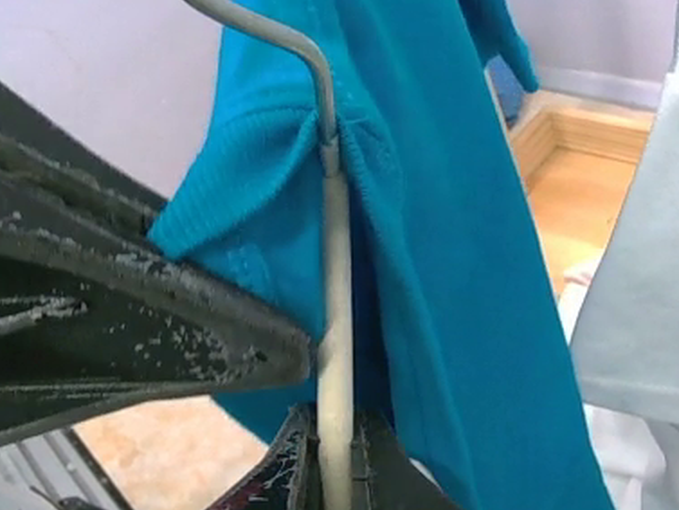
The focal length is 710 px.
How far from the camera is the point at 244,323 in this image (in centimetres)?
10.7

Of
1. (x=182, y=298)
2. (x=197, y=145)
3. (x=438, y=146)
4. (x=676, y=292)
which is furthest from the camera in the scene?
(x=197, y=145)

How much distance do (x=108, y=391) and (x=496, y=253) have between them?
105mm

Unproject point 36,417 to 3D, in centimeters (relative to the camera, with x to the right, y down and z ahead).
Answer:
(-5.0, 2.7, 11.5)

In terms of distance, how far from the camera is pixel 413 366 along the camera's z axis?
0.468ft

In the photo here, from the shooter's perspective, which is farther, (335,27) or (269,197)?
(335,27)

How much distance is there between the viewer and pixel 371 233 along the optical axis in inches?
5.25

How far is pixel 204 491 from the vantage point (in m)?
0.674

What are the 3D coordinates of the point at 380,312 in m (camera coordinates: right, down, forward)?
(0.008, 0.012, 0.141)

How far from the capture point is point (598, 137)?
77.7cm

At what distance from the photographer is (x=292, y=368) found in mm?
115

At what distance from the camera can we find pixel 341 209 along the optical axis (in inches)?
5.08

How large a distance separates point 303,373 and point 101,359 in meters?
0.032

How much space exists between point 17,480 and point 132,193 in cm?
79.6

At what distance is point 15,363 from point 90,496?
68.6cm

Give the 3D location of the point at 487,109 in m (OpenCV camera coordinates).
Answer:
(0.037, -0.037, 0.182)

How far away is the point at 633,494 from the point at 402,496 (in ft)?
1.495

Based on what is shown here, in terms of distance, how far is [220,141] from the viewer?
11.2 centimetres

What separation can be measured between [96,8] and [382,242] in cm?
70.9

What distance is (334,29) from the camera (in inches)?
5.71

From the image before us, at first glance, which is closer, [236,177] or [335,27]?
[236,177]

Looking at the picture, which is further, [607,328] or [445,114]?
[607,328]

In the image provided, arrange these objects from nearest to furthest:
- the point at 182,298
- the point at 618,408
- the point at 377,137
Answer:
the point at 182,298
the point at 377,137
the point at 618,408
